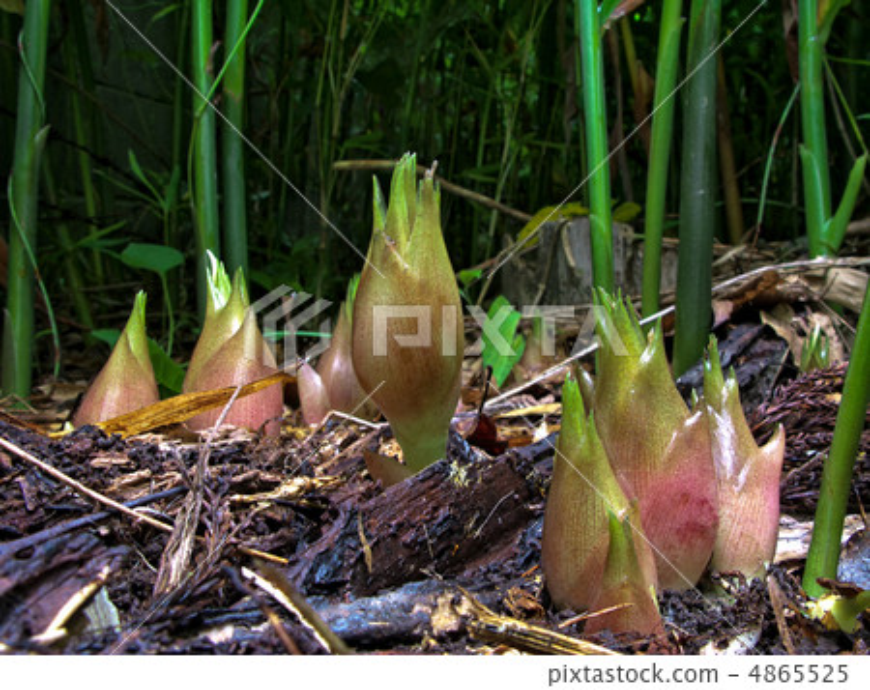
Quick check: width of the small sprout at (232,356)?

Just about 0.025 metres.

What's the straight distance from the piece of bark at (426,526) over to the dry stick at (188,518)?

Somewhere around 0.055 metres.

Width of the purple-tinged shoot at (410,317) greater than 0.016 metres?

yep

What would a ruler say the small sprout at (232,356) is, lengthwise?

around 0.054 metres

